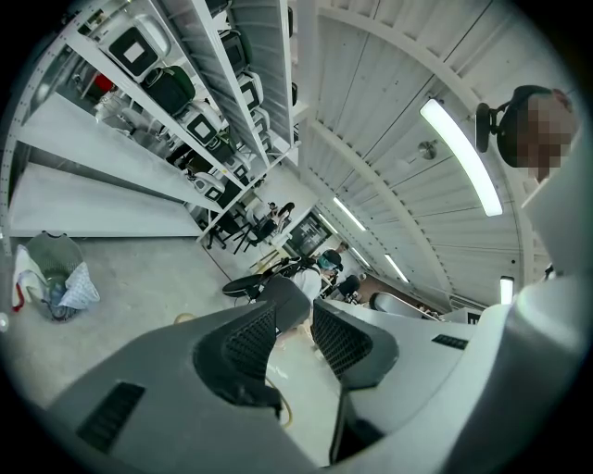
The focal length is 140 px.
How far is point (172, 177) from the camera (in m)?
1.013
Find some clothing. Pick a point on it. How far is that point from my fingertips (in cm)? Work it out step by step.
Where the fingertips would meet: pixel (305, 298), depth ≈ 11.0 cm
Clothing: pixel (308, 280), depth ≈ 117.6 cm
Forward = object depth - fingertip depth = 117.6 - 11.0 = 106.6 cm
Right of the fingertips ≈ 9.8 cm
Down from the fingertips ≈ 35.0 cm
Total distance = √(forward² + right² + down²) = √(106.6² + 9.8² + 35.0²) = 112.6 cm
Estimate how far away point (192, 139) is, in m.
0.674
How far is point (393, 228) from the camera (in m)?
3.059
